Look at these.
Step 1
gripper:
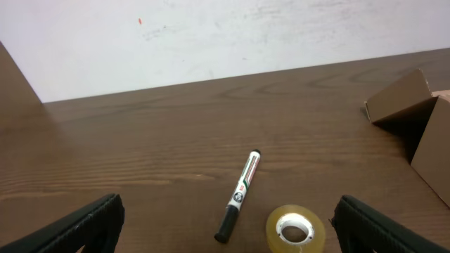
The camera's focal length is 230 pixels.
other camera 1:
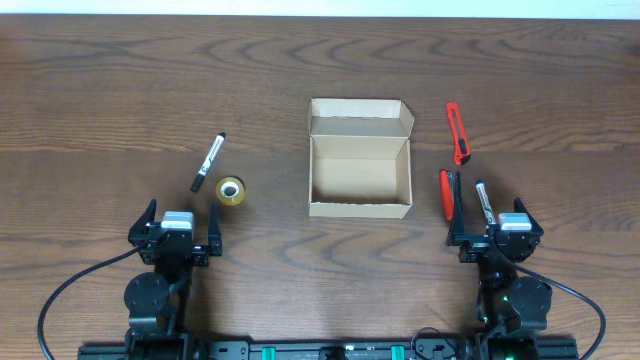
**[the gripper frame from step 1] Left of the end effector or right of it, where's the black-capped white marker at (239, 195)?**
Right.

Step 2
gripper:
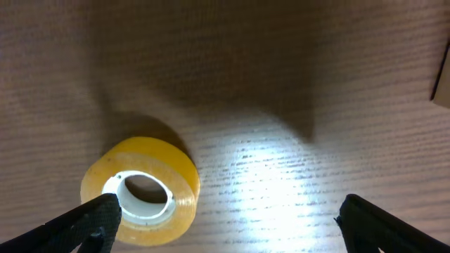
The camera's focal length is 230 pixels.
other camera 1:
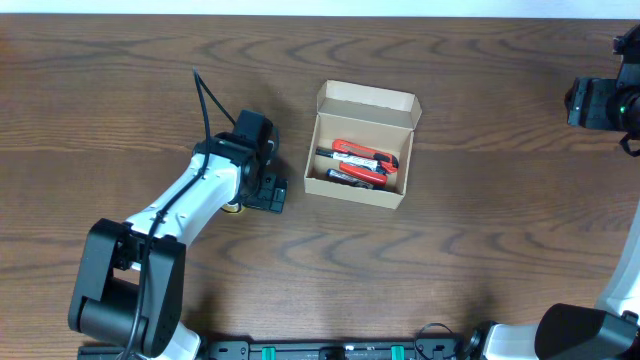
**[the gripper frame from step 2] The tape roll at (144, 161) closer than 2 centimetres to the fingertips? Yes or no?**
No.

